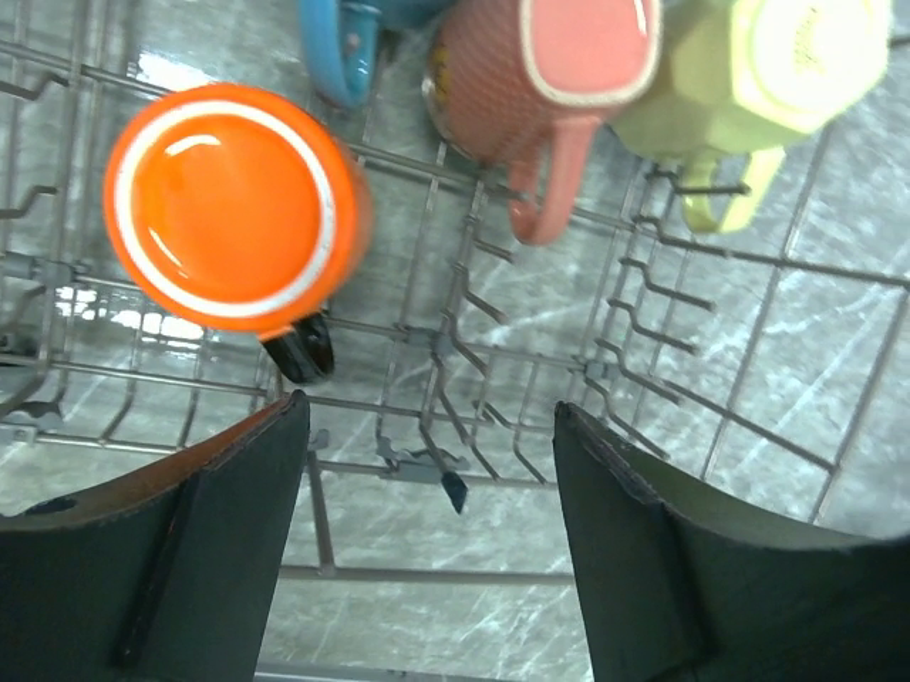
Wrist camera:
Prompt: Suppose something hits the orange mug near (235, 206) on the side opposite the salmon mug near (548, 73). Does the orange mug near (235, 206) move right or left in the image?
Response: right

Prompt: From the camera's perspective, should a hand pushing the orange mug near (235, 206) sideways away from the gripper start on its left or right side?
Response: right

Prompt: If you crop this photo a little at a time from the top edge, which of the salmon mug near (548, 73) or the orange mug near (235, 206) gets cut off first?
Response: the salmon mug

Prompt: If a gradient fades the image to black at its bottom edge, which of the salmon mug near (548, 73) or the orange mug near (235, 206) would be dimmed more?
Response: the orange mug

